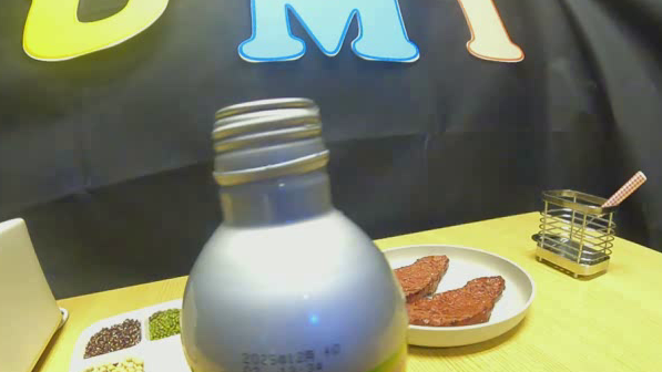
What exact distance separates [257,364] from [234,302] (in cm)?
1.7

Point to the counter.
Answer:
(625, 364)

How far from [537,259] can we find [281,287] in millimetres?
490

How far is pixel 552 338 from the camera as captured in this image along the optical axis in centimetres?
25.3

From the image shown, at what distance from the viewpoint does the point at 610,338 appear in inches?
9.25

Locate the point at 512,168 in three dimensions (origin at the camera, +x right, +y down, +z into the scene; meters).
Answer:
(0.402, -0.067, 0.750)

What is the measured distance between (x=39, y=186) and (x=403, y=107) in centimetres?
63.2

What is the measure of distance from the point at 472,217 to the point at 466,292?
0.43 metres

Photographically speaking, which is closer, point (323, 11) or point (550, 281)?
point (550, 281)

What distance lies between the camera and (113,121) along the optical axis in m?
0.48

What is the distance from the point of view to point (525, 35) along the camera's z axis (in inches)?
29.32

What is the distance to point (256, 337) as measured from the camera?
7.0cm

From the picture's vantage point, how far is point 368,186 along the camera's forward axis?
639 millimetres

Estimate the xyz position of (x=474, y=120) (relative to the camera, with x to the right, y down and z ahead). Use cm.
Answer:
(28.9, -17.1, 70.7)

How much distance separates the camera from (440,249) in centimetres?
44.0

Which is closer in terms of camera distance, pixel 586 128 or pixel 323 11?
pixel 323 11

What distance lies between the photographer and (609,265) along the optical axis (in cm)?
39.9
